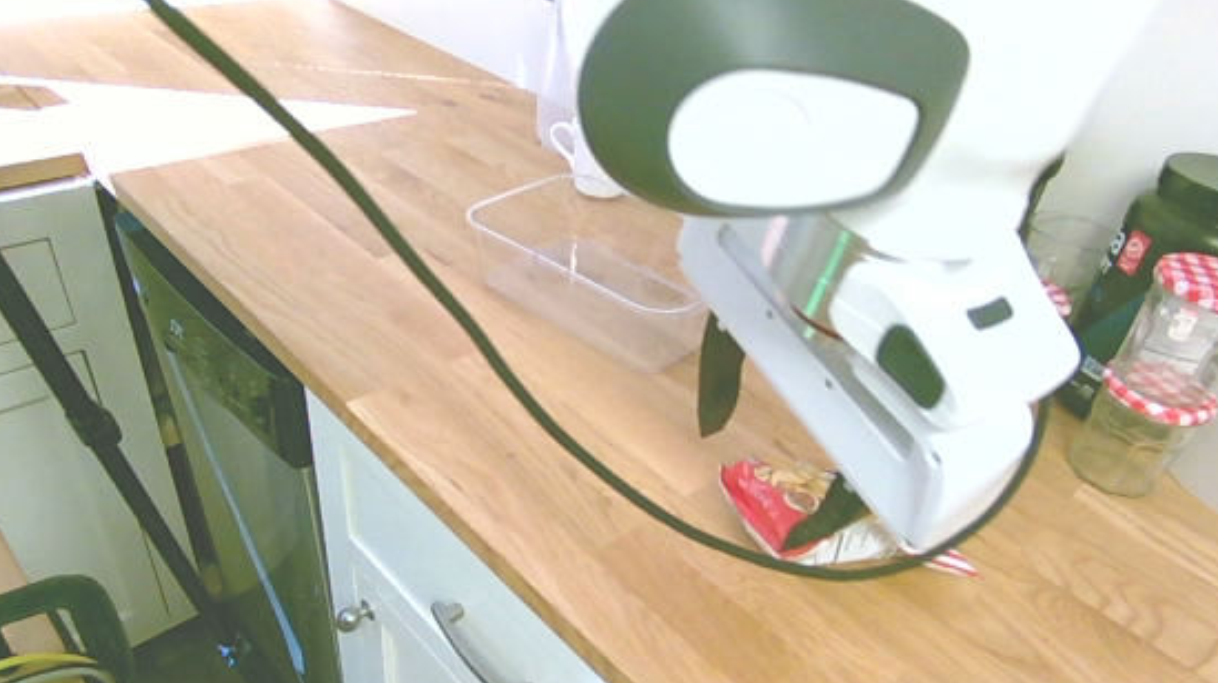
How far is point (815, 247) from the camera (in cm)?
32.7
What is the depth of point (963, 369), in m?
0.307
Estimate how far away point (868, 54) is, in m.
0.228
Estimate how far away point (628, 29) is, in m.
0.235
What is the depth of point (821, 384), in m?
0.391
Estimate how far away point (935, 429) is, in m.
0.327
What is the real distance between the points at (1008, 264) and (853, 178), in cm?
11.3
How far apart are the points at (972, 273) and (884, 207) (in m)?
0.069
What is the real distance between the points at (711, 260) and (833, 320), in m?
0.113
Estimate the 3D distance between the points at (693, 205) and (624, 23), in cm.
5.5
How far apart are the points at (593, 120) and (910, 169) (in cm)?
9.6
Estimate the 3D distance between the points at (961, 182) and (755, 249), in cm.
13.2
